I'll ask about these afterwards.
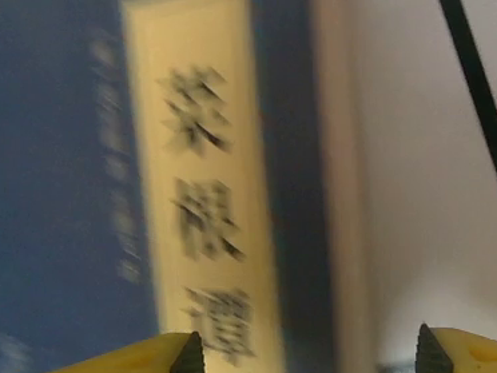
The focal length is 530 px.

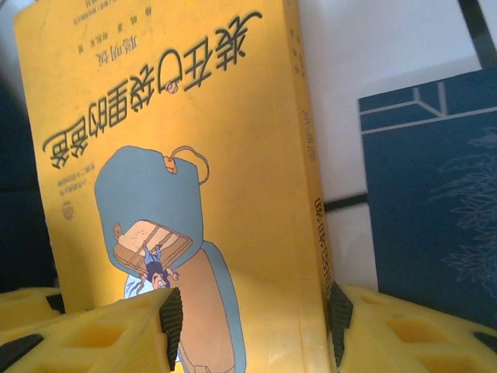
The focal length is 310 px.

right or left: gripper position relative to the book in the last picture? Right
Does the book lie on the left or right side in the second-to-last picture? Left
